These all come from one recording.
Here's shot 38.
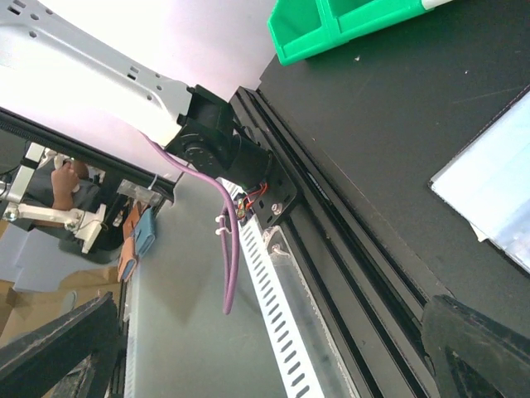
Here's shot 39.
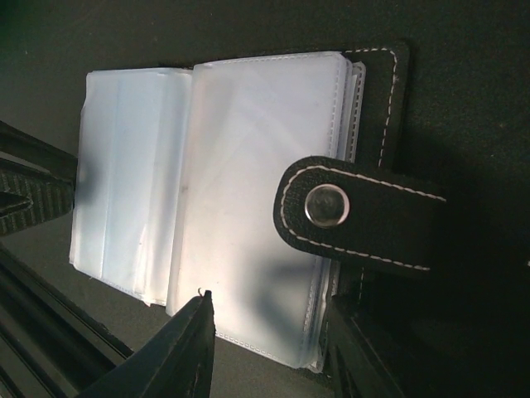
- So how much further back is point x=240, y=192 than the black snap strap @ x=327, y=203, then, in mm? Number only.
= 40
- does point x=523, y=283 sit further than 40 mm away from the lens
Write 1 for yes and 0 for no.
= 1
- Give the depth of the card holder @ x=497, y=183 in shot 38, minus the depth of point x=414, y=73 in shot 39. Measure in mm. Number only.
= 122
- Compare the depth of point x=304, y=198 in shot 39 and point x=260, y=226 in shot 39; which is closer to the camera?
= point x=304, y=198 in shot 39
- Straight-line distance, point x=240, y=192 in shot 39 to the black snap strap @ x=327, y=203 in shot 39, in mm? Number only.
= 45
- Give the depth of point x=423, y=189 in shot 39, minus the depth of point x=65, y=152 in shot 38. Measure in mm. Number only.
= -582
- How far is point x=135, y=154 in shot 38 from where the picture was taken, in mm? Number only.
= 717
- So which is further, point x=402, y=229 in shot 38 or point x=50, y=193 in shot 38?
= point x=50, y=193 in shot 38
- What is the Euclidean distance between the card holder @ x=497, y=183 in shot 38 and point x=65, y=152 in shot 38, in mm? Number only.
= 711
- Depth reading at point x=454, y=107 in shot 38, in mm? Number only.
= 271
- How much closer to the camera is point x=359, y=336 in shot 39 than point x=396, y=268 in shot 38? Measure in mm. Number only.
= 193
